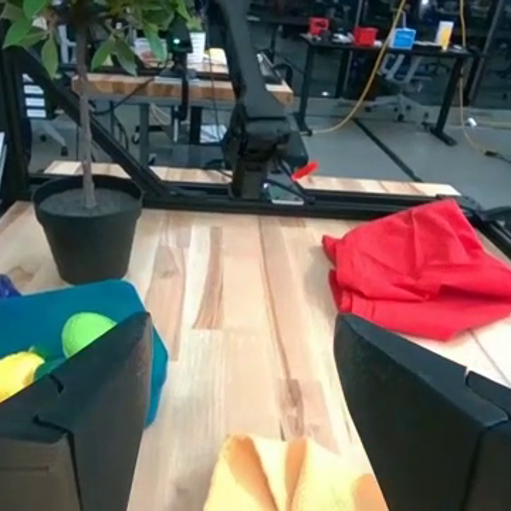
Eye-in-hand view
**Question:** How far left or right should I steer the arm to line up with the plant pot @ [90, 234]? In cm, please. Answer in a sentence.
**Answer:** Lining my fingers up with the plant pot @ [90, 234] takes a sideways move of 13.5cm left.

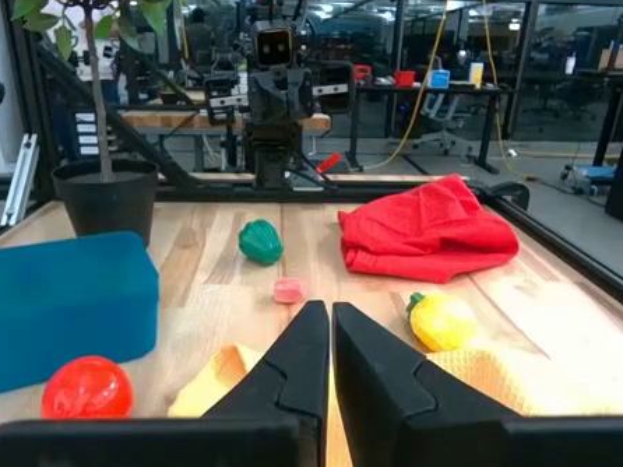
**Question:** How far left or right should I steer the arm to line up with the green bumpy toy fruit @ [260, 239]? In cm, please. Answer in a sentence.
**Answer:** Lining my fingers up with the green bumpy toy fruit @ [260, 239] takes a sideways move of 5.1cm left.

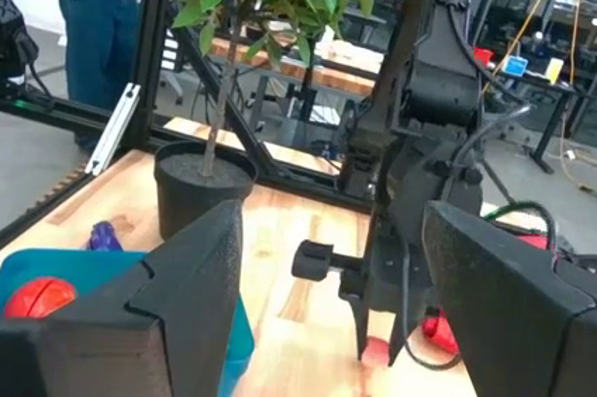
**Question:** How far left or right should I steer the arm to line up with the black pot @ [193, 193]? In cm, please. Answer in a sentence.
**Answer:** Lining my fingers up with the black pot @ [193, 193] takes a sideways move of 12.3cm left.

